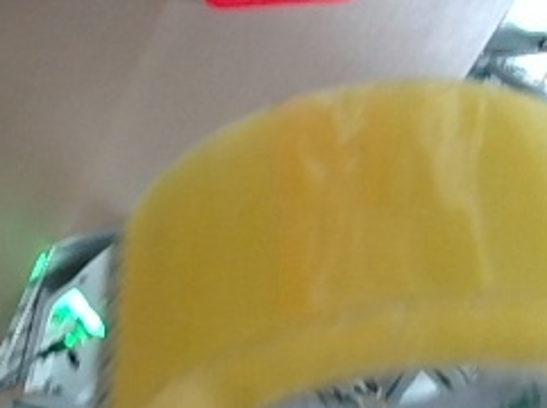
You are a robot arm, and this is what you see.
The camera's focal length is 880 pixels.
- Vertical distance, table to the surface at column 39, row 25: 0 cm.
